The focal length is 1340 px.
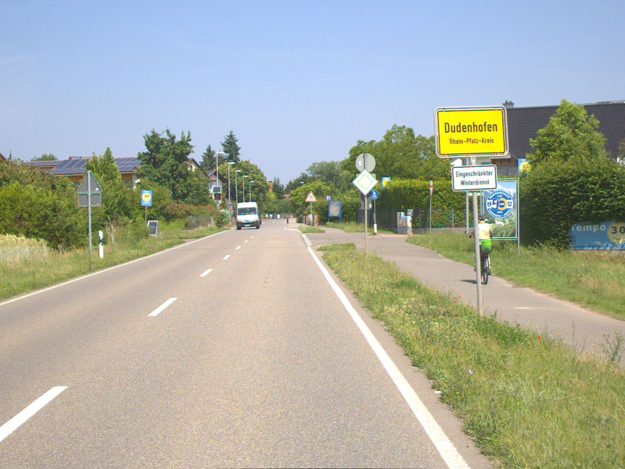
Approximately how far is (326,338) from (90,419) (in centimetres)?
647

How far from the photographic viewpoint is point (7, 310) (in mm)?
22409

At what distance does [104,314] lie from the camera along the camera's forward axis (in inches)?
809

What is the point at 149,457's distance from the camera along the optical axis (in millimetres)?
8498

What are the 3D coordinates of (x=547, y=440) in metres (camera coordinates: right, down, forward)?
(1.46, 1.28, 8.35)

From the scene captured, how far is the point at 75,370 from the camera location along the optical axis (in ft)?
43.0

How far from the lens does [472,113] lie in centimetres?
1752

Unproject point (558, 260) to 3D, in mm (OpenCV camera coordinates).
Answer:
(7641, 783, 41501)

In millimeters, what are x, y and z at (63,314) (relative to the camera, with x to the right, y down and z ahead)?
(-3837, 1231, 20637)

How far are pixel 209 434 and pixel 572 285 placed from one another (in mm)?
24933

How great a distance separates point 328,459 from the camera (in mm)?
8422

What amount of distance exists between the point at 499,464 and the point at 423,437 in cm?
111

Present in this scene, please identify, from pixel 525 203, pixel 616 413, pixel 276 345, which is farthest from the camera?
pixel 525 203

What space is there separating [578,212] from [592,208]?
1.69ft

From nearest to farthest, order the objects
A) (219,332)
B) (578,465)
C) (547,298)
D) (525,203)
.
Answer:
(578,465), (219,332), (547,298), (525,203)

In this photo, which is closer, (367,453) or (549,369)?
(367,453)

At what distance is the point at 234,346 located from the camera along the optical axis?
15321 mm

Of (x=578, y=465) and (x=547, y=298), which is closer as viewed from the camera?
(x=578, y=465)

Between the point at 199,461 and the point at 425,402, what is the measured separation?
121 inches

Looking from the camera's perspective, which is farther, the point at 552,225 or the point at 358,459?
the point at 552,225

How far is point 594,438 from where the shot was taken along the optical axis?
8.79 metres

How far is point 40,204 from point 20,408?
152 ft

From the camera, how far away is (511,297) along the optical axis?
2985 cm
